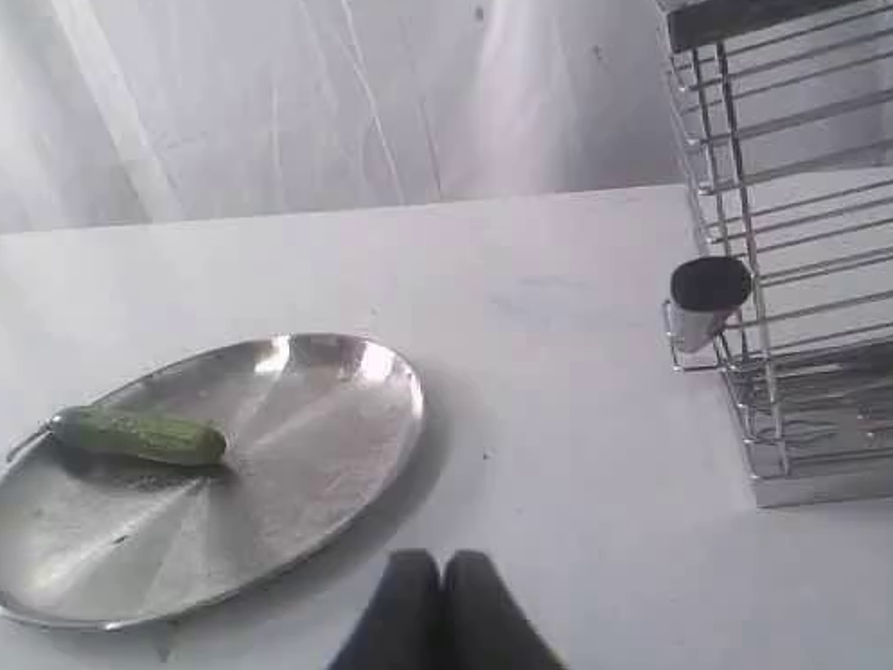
The estimated distance from the plate at pixel x=318, y=457 to the holder at pixel x=857, y=259 is 373mm.
Side to side, the width of the vegetable is about 29mm.
In this image, the depth of the holder is roughly 585mm.
Seen from the camera, the vegetable lies at a depth of 544mm.
Measured from the camera, the plate is 511mm away.
